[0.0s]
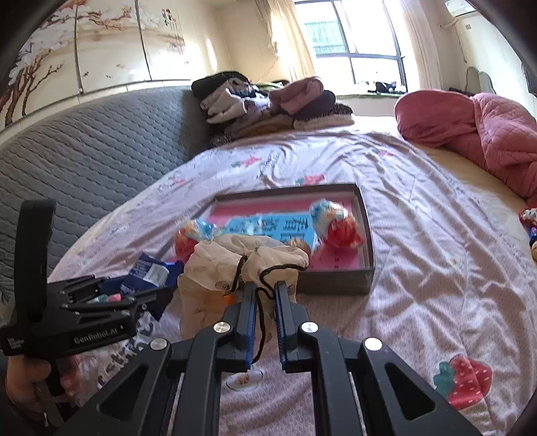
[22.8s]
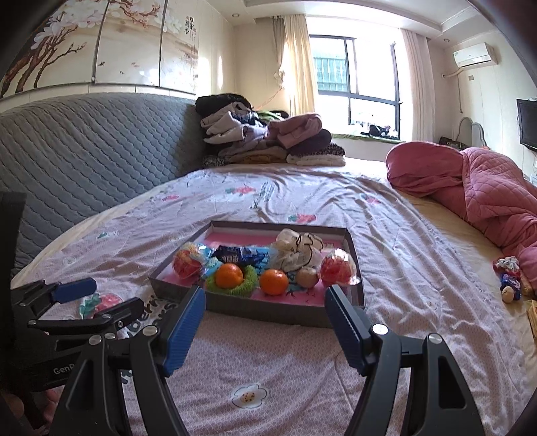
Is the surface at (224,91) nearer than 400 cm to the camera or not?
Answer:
yes
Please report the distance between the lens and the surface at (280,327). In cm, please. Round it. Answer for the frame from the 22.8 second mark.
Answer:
23 cm
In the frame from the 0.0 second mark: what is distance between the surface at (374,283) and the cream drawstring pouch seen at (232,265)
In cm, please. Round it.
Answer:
16 cm
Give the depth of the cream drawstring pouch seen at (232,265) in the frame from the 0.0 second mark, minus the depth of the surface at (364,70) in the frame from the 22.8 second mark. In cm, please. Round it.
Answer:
-225 cm
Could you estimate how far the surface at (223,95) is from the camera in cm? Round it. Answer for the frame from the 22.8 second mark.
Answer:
130 cm
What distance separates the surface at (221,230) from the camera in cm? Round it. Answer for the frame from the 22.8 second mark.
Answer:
47 cm
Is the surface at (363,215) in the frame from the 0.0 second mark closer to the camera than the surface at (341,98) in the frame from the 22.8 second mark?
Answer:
yes
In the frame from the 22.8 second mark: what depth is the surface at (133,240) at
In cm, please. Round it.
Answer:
44 cm
